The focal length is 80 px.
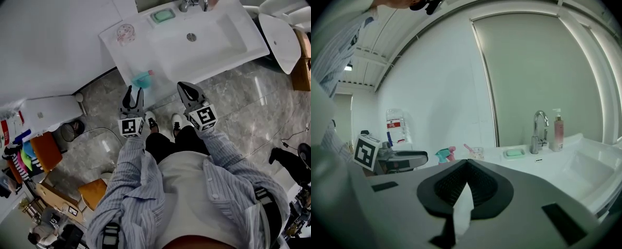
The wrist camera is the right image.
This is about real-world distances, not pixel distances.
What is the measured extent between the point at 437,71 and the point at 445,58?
158mm

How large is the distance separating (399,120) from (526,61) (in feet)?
5.276

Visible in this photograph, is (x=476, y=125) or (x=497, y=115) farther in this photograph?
(x=497, y=115)

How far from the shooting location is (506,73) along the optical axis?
0.608 metres

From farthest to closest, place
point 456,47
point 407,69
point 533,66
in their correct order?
point 407,69 → point 456,47 → point 533,66

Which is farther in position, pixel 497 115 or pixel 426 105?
pixel 426 105

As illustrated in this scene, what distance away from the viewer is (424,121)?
2.661 ft

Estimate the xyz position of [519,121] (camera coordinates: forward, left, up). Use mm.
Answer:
(608, -462, 18)

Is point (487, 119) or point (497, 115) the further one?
point (497, 115)

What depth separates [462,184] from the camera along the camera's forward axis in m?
0.095

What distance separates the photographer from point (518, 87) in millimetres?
585

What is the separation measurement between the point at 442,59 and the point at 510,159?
1.066 metres

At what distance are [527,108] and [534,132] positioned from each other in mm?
293

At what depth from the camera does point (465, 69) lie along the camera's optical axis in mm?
582

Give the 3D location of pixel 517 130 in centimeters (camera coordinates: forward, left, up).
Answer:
(61.8, -44.6, -5.4)

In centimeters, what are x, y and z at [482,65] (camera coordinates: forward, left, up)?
(52.6, -12.8, 46.3)

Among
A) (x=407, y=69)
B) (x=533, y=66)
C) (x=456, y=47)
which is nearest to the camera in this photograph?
(x=533, y=66)

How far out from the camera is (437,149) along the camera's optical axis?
76.9cm

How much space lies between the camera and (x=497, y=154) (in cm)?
48.1

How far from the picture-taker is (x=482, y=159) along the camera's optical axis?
0.465m

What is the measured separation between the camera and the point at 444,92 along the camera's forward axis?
2.233 feet

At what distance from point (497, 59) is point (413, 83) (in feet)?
3.556

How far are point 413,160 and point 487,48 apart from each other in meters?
1.083
